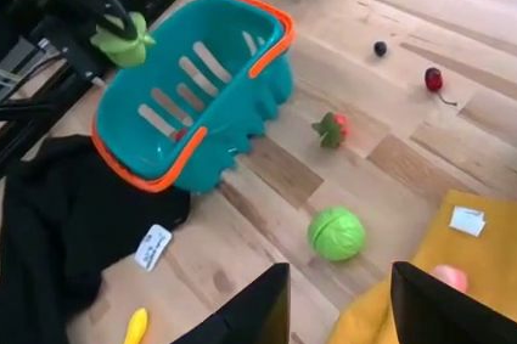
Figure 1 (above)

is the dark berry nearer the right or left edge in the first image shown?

right

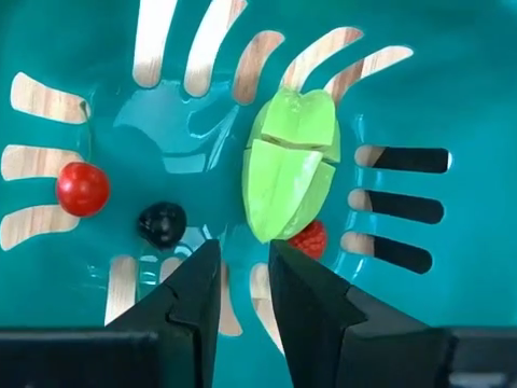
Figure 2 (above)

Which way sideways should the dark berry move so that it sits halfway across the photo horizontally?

right

